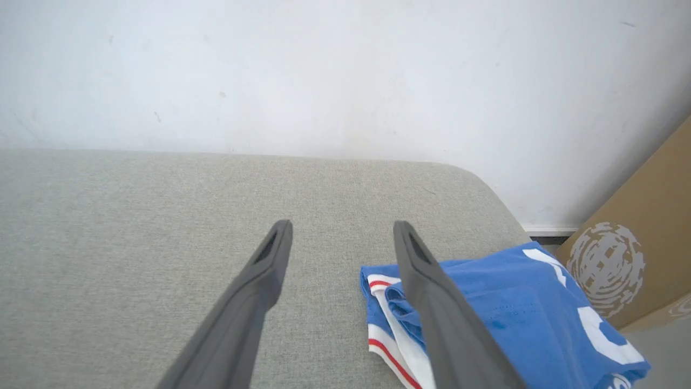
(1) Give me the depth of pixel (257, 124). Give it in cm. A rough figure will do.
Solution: Roughly 50 centimetres from the viewpoint.
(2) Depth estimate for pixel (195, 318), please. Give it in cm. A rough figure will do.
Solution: I'd estimate 20 centimetres.
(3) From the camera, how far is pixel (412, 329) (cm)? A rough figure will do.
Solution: Close to 20 centimetres.
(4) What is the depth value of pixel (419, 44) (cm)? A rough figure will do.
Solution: 43 centimetres from the camera.
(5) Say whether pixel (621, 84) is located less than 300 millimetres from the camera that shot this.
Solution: No
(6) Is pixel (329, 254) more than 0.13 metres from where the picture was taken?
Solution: Yes
